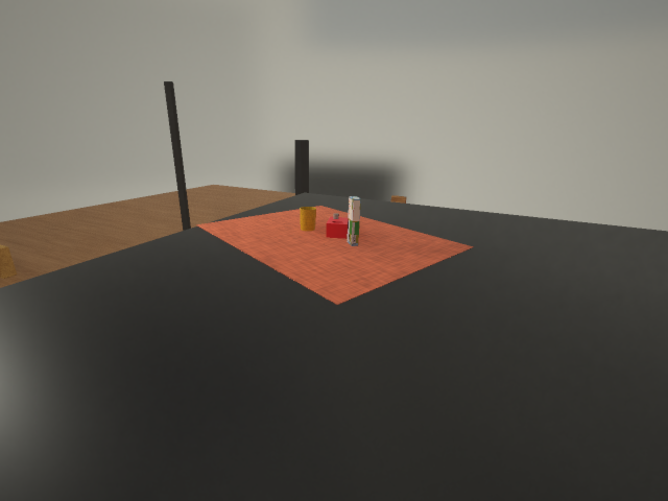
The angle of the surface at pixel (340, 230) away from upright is 1 degree.
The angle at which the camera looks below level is 20 degrees.
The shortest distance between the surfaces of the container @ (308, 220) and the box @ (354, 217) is 10 cm.
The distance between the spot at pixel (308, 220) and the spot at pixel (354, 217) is 14 cm.
